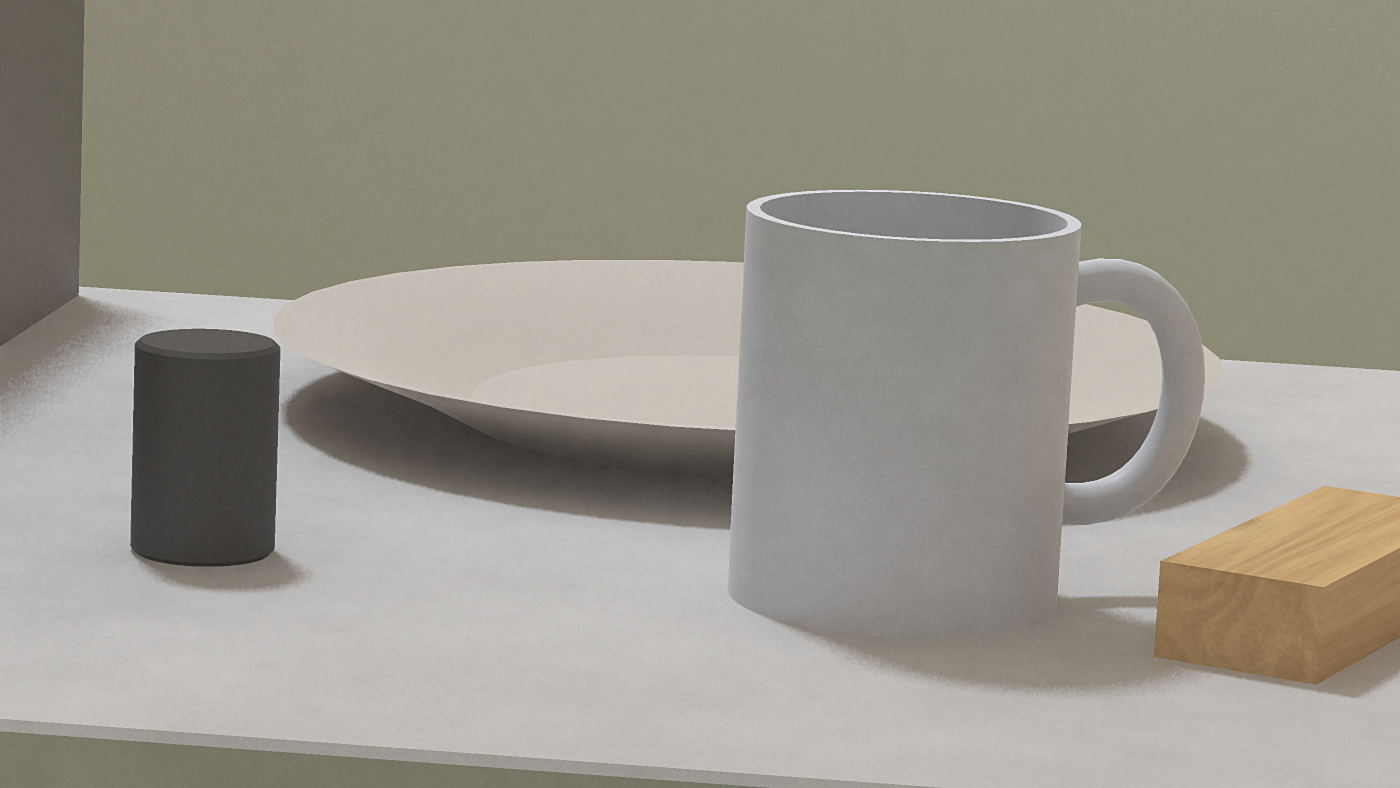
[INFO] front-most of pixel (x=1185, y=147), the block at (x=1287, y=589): the block at (x=1287, y=589)
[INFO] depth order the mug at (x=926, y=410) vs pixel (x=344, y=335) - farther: pixel (x=344, y=335)
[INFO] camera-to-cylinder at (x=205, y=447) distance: 98.8 cm
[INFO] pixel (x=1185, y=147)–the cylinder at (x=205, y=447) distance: 278.3 cm
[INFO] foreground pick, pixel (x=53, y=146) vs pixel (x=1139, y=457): pixel (x=1139, y=457)
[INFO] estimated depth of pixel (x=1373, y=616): 96.3 cm
